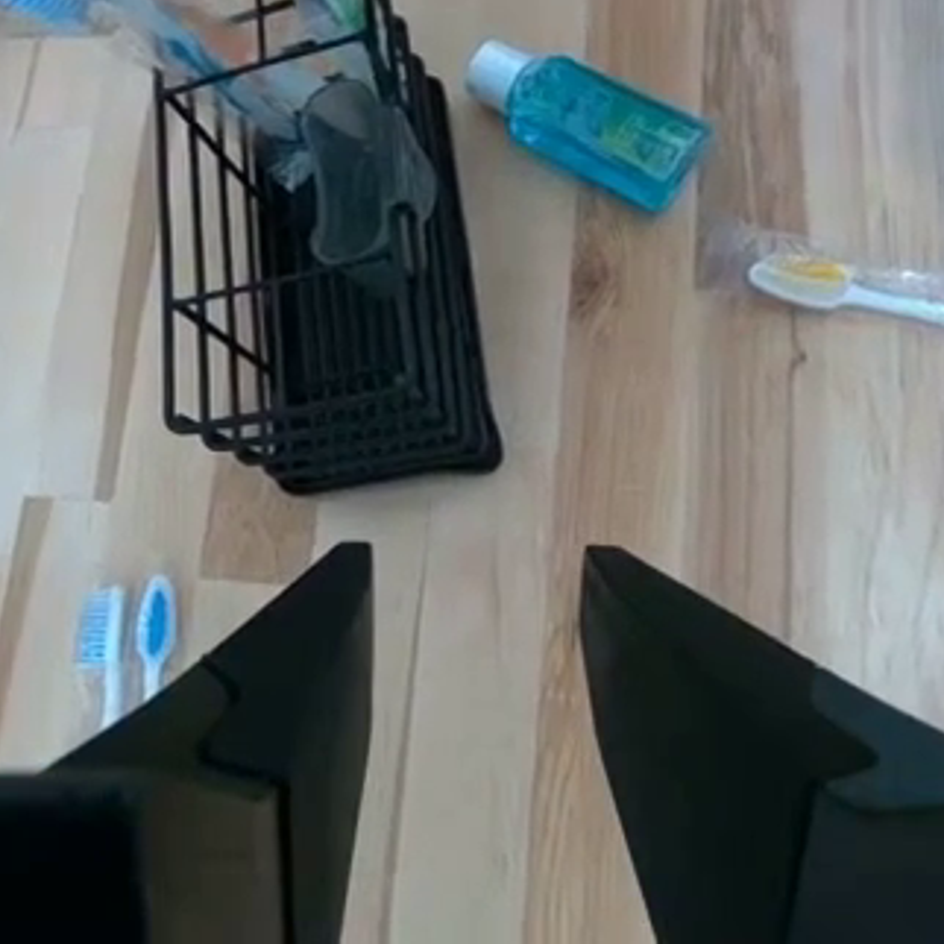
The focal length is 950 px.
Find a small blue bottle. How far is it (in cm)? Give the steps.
Position in the image: (593, 124)
Opposite edges: (474, 64), (689, 172)
Size in pixels = √((689 - 474)² + (172 - 64)²) = 241 px
Real size ≈ 9.1 cm
Depth = focal length × real size / size in pixels = 950 × 9.1 / 241 = 35.9 cm
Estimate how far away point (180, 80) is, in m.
0.291
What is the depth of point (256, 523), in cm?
36.2
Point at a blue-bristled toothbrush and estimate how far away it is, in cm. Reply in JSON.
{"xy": [156, 634], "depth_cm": 35.2}
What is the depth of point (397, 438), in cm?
33.4
